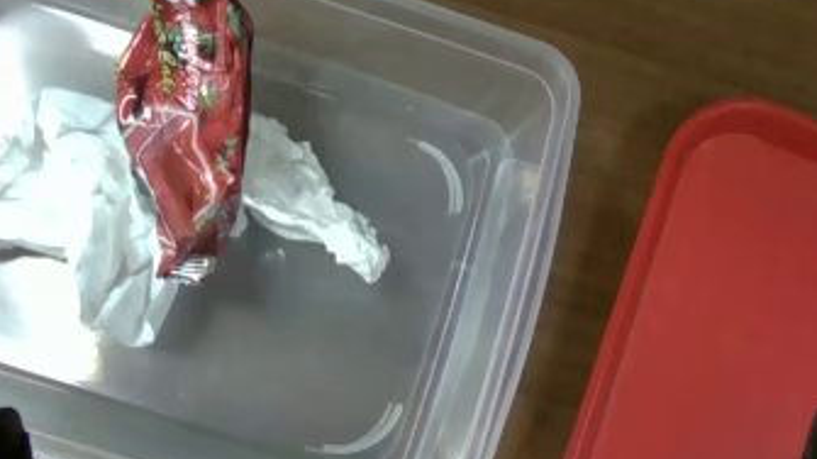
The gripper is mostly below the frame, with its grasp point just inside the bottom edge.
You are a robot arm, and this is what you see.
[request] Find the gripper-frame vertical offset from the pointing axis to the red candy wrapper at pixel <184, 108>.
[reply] The gripper should go 1.7 inches down.
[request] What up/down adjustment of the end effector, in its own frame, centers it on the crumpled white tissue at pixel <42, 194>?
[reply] It's 3.2 inches down in the gripper's frame.
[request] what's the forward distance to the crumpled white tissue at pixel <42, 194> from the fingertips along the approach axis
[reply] Close to 8.7 inches.
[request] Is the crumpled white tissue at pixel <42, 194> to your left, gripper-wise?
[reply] yes
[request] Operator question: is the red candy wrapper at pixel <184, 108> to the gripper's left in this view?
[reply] yes
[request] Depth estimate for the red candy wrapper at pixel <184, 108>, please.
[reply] 12.3 inches or so.
